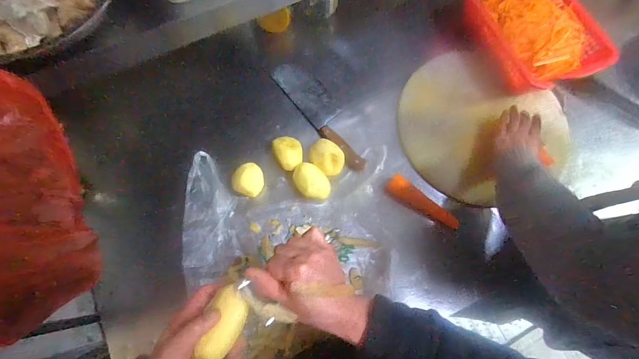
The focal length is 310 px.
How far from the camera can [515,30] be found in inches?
23.32

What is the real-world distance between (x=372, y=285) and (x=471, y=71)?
47.7 cm

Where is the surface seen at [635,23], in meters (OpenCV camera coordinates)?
(0.729, -0.359, 0.697)

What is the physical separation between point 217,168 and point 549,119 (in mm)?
685

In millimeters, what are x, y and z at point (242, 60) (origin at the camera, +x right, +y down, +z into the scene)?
(-163, -252, 653)

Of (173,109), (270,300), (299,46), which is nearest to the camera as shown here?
(270,300)

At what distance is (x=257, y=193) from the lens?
588mm

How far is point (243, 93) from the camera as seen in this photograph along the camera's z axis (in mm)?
658

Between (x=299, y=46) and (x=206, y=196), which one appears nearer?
(x=206, y=196)

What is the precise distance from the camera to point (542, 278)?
51.3cm

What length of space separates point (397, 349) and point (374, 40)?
62.2cm

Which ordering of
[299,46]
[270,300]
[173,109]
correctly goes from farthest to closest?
[299,46]
[173,109]
[270,300]

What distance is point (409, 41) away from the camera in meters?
0.683

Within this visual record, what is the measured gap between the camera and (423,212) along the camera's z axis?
0.608 meters

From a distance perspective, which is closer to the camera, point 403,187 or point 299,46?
point 403,187

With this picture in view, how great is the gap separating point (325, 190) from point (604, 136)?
0.570 m

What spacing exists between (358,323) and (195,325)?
0.563ft

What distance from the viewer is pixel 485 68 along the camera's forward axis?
61.4 cm

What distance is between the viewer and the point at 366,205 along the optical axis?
59.5 centimetres

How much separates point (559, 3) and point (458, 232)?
1.677 ft

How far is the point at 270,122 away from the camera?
664 millimetres

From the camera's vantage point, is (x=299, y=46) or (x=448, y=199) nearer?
(x=448, y=199)

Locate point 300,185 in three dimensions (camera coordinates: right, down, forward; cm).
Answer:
(-3.5, 1.1, 57.4)
